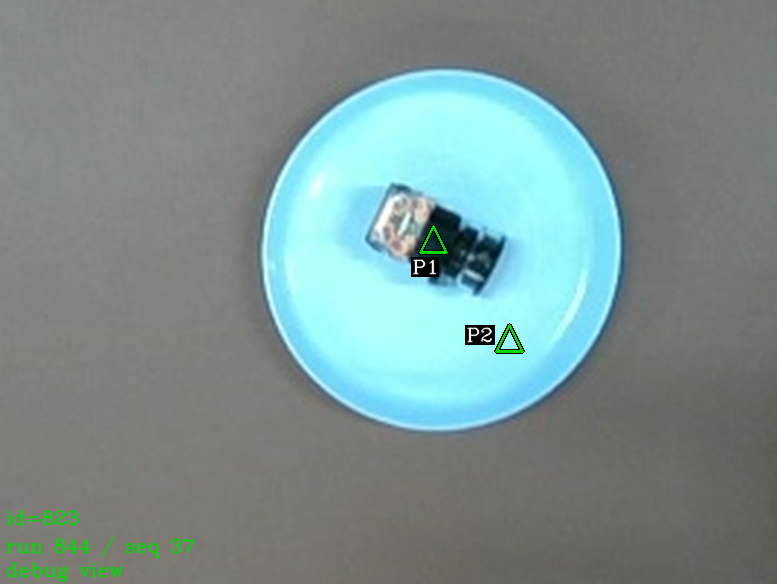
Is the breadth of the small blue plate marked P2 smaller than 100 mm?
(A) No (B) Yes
(A) No
